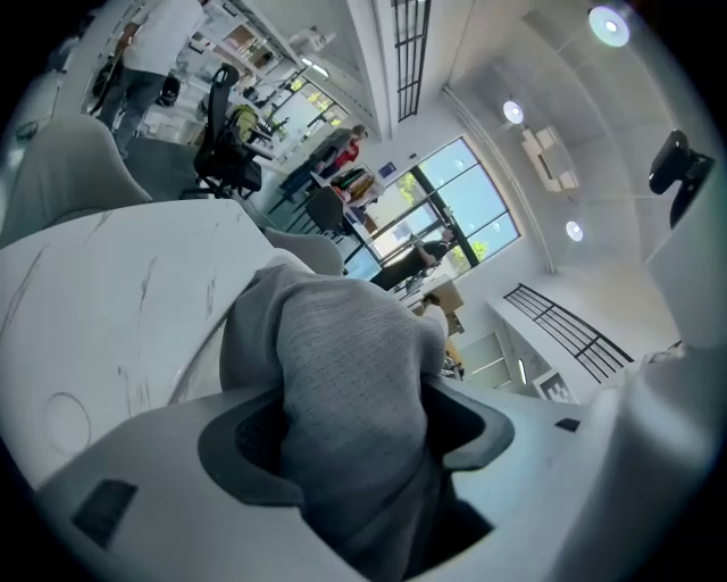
The z-distance from the camera to pixel (324, 181) is 1.94 m.
The picture puts pixel (370, 141) at a depth of 3.86 m.
Pixel (381, 192) appears at a camera distance of 4.29 m.
